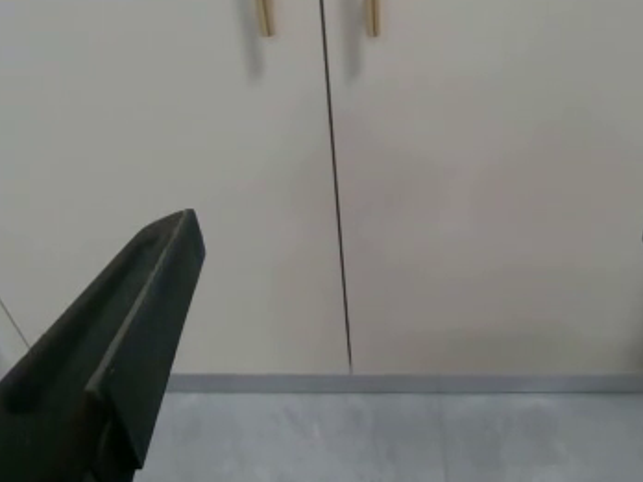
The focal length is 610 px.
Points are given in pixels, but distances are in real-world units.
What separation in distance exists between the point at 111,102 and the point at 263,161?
129mm

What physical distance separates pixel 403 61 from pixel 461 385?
0.506 meters

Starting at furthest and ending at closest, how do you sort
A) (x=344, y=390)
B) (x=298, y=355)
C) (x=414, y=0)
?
(x=344, y=390), (x=298, y=355), (x=414, y=0)

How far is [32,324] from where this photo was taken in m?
0.717

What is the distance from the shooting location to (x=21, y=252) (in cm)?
63.7

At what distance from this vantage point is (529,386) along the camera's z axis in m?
0.788

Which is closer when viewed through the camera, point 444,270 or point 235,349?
point 444,270

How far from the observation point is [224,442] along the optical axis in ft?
2.673

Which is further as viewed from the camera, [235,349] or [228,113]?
[235,349]

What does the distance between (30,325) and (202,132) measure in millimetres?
360

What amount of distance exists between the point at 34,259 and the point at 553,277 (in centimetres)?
52.9

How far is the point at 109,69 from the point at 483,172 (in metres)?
0.315

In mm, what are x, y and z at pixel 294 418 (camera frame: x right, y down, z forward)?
(-35, 241, 827)

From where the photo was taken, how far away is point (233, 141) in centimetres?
52.2

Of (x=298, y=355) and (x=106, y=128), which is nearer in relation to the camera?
(x=106, y=128)

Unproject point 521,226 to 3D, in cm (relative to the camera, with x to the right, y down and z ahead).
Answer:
(18.9, -1.5, 55.2)

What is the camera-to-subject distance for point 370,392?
83.8 centimetres

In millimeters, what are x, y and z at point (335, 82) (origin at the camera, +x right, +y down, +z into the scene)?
(12, -125, 475)

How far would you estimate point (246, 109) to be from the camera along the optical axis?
499 mm

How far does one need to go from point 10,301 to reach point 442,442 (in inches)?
21.42

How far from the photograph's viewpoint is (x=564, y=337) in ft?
2.141

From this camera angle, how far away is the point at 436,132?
0.494 metres

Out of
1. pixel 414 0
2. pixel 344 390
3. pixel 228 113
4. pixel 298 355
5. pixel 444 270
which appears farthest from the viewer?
pixel 344 390
